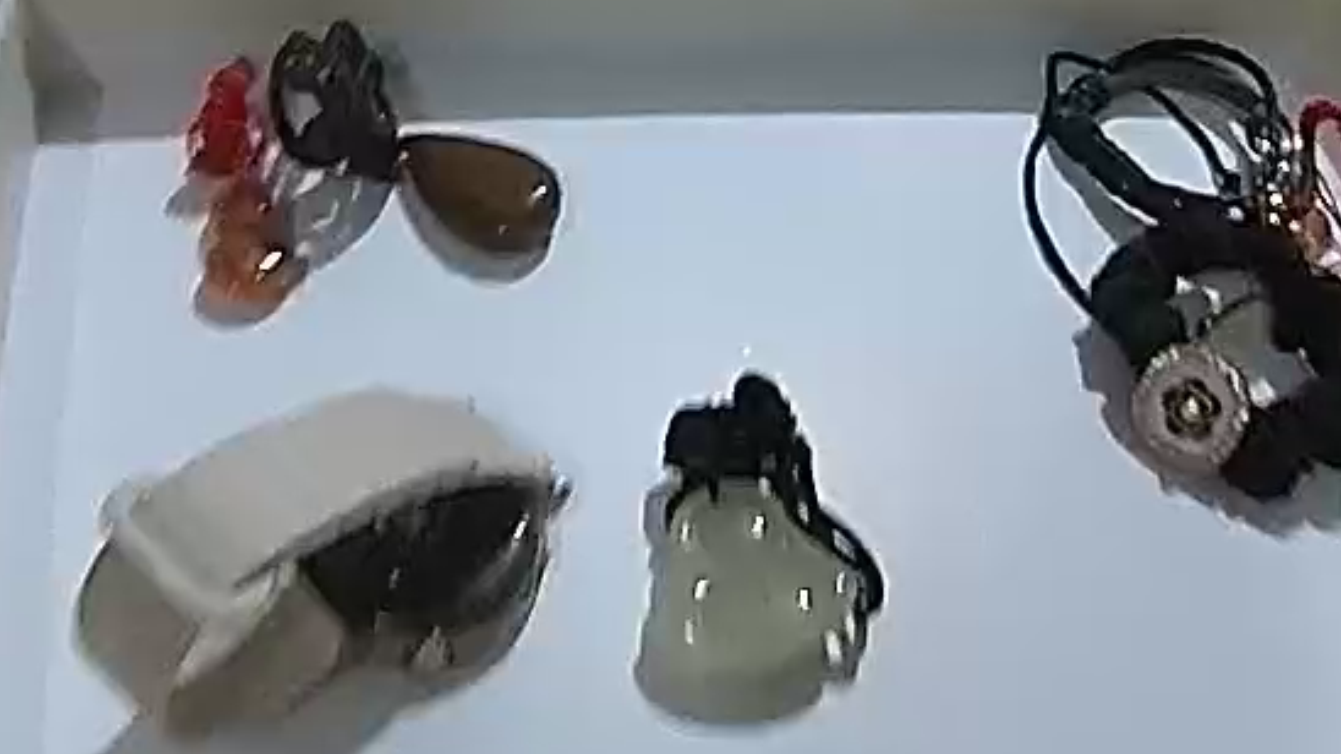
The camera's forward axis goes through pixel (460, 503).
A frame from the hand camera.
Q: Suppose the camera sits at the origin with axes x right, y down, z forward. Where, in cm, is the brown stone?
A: (0.4, -4.5, 30.0)
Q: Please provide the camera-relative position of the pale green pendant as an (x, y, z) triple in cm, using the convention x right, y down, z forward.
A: (4.2, 3.1, 24.0)
